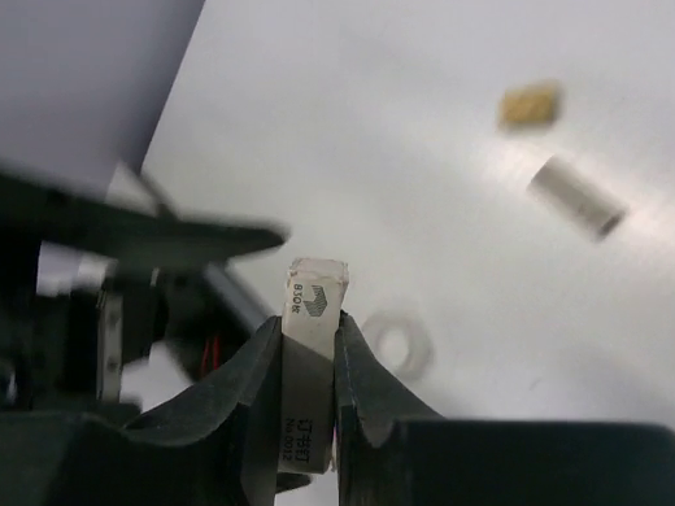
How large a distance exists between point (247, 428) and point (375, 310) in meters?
0.337

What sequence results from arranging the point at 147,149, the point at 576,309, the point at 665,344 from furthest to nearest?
1. the point at 147,149
2. the point at 576,309
3. the point at 665,344

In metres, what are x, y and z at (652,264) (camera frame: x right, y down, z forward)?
(0.178, 0.006, 0.289)

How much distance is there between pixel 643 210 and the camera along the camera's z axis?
295mm

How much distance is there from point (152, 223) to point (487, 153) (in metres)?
0.256

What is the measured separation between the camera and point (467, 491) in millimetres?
31

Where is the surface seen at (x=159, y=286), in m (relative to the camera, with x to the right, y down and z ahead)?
(-0.168, 0.031, 0.477)

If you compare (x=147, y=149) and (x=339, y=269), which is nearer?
(x=339, y=269)

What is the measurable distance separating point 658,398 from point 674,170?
128 millimetres

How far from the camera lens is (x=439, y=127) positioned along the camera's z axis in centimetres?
38.7

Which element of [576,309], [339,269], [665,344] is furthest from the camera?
[576,309]

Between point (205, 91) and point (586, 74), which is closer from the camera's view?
point (586, 74)

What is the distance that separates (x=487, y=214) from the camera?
0.356 meters

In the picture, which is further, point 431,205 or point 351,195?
point 351,195

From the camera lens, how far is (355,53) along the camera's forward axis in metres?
0.449

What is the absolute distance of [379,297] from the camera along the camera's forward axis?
1.336 feet

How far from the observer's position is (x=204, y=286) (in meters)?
0.529

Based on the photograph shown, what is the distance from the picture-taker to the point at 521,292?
33.5 cm

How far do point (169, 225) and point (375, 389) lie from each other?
0.384ft

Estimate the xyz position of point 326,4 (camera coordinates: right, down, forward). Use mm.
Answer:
(-10, -233, 479)

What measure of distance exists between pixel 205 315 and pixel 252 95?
23.5 centimetres

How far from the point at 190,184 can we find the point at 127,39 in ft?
0.691

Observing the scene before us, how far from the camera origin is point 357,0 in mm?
453
